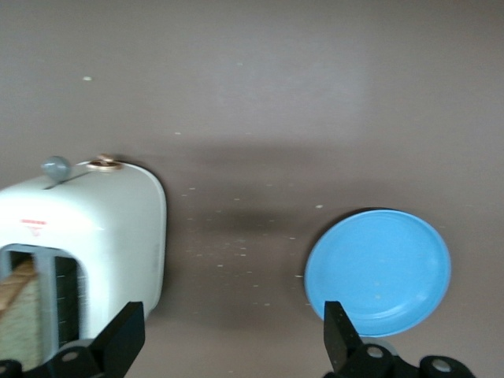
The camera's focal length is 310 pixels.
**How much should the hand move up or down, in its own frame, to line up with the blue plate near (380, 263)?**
Down 6.4 centimetres.

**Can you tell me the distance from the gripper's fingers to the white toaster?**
17.6 centimetres.

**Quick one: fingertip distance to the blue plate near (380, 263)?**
33.7 centimetres.

